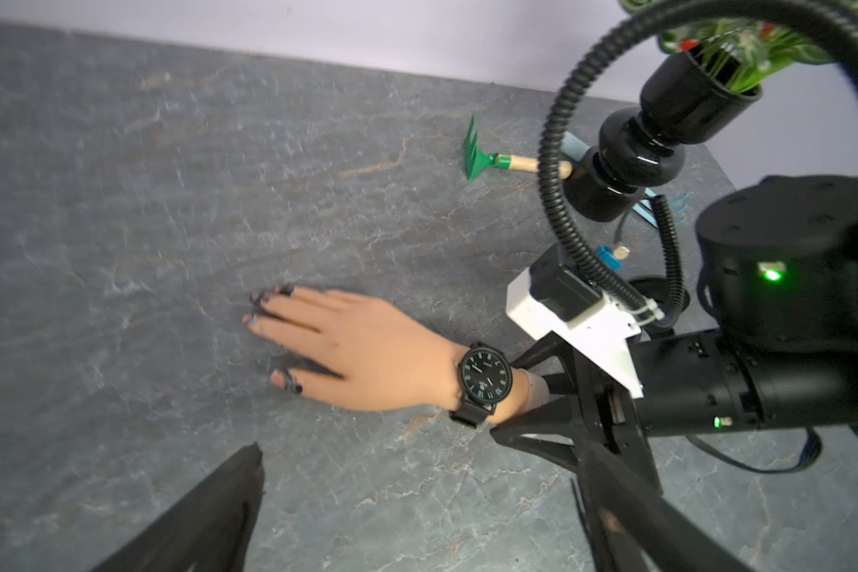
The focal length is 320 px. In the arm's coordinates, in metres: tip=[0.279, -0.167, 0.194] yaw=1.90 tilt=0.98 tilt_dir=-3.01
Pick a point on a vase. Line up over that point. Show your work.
Vase: at (639, 148)
Spot straight below the gripper: (346, 463)
Gap right in the image ~ 0.288 m
Gap up in the image ~ 0.296 m
Image right, in the arm's axes = (cos(yaw), sin(yaw)) = (cos(1.90), sin(1.90)) = (-0.323, 0.946)
Image up, in the arm's axes = (-sin(yaw), cos(yaw)) = (-0.946, -0.323)
Move = gap right * image right + gap up * image up = 0.288 * (-0.323, 0.946) + 0.296 * (-0.946, -0.323) = (-0.373, 0.177) m
Goal = tip + move = (0.279, -0.167) + (-0.373, 0.177) = (-0.094, 0.010) m
Length of the move = sqrt((-0.373)**2 + 0.177**2) = 0.413 m
Lined up before moving (within 0.02 m)? 0.413 >= 0.02, so no
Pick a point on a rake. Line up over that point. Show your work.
Rake: at (475, 155)
Spot straight below the gripper: (346, 463)
Gap right in the image ~ 0.128 m
Gap up in the image ~ 0.326 m
Image right, in the arm's axes = (cos(yaw), sin(yaw)) = (cos(1.90), sin(1.90)) = (-0.323, 0.946)
Image up, in the arm's axes = (-sin(yaw), cos(yaw)) = (-0.946, -0.323)
Move = gap right * image right + gap up * image up = 0.128 * (-0.323, 0.946) + 0.326 * (-0.946, -0.323) = (-0.350, 0.016) m
Goal = tip + move = (0.279, -0.167) + (-0.350, 0.016) = (-0.071, -0.151) m
Length of the move = sqrt((-0.350)**2 + 0.016**2) = 0.350 m
Lined up before moving (within 0.02 m)? 0.350 >= 0.02, so no
